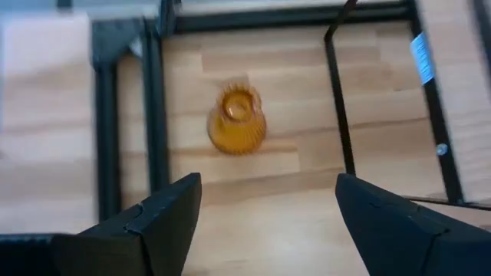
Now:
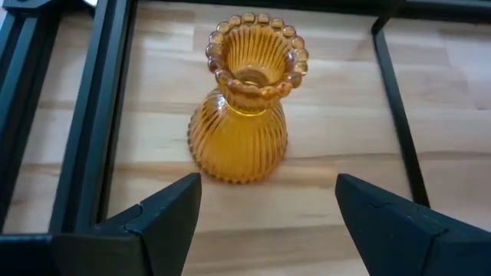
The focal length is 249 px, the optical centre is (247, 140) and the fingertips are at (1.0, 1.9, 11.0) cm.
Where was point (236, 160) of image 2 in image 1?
[236, 144]
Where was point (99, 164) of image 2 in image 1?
[163, 151]
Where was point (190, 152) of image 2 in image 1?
[210, 139]
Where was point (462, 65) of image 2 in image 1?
[389, 58]
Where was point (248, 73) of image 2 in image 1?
[236, 106]
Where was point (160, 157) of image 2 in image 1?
[194, 143]
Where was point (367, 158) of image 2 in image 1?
[316, 132]
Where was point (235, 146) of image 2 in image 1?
[234, 137]
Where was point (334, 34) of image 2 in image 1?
[297, 45]
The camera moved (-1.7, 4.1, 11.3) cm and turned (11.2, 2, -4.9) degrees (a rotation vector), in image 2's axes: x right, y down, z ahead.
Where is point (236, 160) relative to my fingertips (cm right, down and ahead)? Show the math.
Match in image 1: (236, 144)
Lens distortion: small
Corrected for the turn = (236, 144) rotated by (-11.2, -2, 4.9) degrees = (224, 192)
Parallax in y = 192 − 160 = 32 px
Pixels from centre = 192 − 140 = 52 px
Depth = (focal length × move down − pixels from centre × move ahead) ÷ parallax = (249 × 4.1 − 52 × 11.3) ÷ 32 = (1020.9 − 587.6) ÷ 32 = 433.3 ÷ 32 = 13.5 cm
Right of the camera = (x − centre x) × depth ÷ focal length = (236 − 247) × 13.5 ÷ 249 = -0.6 cm
Down from the camera = (y − centre y) × depth ÷ focal length = (160 − 140) × 13.5 ÷ 249 = 1.1 cm
Offset = (right, down, depth) − fingertips = (-0.6, 1.1, 13.5) − (1.0, 1.9, 11.0) = (-1.6, -0.8, 2.5) cm
Between the fingers? no
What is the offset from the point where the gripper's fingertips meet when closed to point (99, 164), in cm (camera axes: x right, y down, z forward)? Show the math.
Match in image 1: (163, 151)
Lens distortion: small
Corrected for the turn = (163, 151) rotated by (-11.2, -2, 4.9) degrees = (148, 193)
Parallax in x = 148 − 99 = 49 px
Pixels from centre = 148 − 247 = -99 px
Depth = (focal length × move right − pixels from centre × move ahead) ÷ parallax = (249 × (-1.7) − (-99) × 11.3) ÷ 49 = (-423.3 − (-1118.7)) ÷ 49 = 695.4 ÷ 49 = 14.2 cm
Right of the camera = (x − centre x) × depth ÷ focal length = (99 − 247) × 14.2 ÷ 249 = -8.4 cm
Down from the camera = (y − centre y) × depth ÷ focal length = (164 − 140) × 14.2 ÷ 249 = 1.4 cm
Offset = (right, down, depth) − fingertips = (-8.4, 1.4, 14.2) − (1.0, 1.9, 11.0) = (-9.4, -0.5, 3.2) cm
Between the fingers? no
